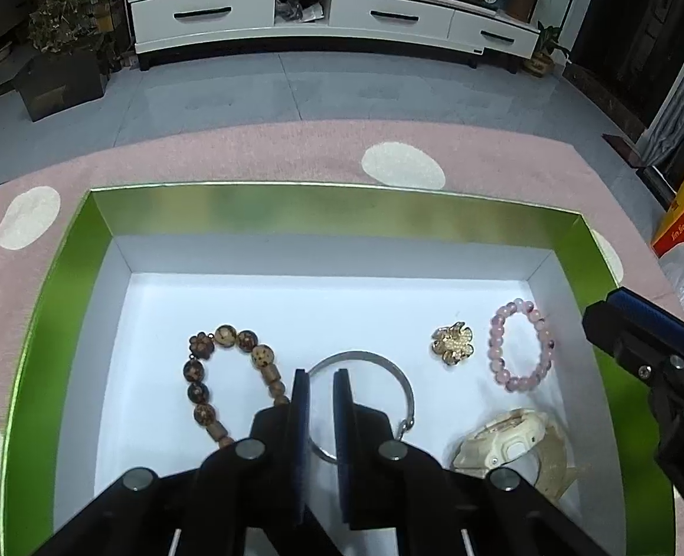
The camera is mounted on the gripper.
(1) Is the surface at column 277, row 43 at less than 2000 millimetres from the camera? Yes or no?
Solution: Yes
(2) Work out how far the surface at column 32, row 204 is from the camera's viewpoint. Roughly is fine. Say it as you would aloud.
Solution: Two hundred twenty-one millimetres
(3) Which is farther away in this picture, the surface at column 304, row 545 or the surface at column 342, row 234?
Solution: The surface at column 342, row 234
